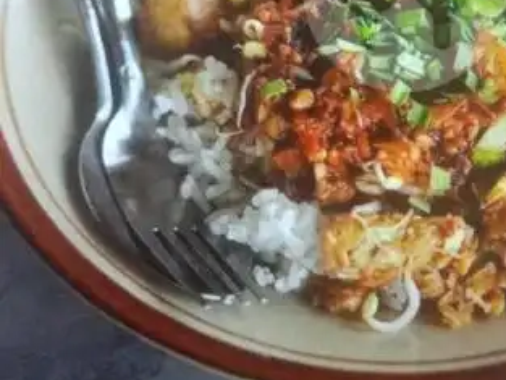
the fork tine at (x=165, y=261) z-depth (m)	0.500
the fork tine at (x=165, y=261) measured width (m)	0.004
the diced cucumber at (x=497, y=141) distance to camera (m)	0.494
